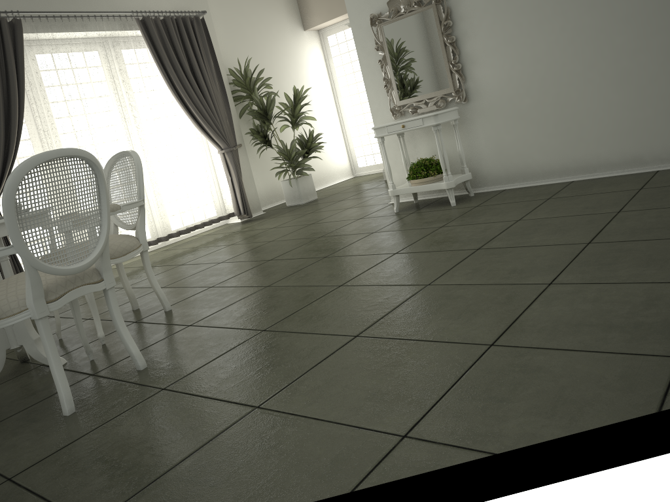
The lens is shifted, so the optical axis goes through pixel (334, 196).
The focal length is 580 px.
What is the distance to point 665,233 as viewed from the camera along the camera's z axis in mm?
2804

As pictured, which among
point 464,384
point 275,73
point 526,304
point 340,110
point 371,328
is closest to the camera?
point 464,384

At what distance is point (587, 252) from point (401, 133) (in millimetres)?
2463

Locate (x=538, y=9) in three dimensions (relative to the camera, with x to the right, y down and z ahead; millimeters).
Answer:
(1613, -1481, 4572)

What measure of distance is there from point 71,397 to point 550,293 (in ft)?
6.63

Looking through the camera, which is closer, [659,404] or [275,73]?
[659,404]

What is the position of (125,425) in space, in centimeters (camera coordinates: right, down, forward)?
(-77, 84, 213)

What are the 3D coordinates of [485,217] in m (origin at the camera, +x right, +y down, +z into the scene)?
(1.07, 0.15, 4.13)

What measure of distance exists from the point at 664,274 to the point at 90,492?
2194 mm

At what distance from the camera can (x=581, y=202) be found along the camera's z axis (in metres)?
3.88

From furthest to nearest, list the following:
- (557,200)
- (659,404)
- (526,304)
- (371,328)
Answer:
1. (557,200)
2. (371,328)
3. (526,304)
4. (659,404)

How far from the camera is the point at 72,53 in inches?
234

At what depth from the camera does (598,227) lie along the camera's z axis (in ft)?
10.4

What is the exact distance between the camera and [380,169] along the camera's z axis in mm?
9430

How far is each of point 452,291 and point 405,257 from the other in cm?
84

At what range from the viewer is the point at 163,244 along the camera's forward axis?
6.87 m

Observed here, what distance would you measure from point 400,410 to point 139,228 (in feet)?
7.87

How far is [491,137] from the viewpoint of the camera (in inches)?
200

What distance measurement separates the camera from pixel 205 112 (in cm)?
686

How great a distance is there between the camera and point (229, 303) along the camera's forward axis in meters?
3.50

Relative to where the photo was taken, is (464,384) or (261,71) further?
(261,71)

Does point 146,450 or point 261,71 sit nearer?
point 146,450

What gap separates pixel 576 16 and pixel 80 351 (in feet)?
13.6
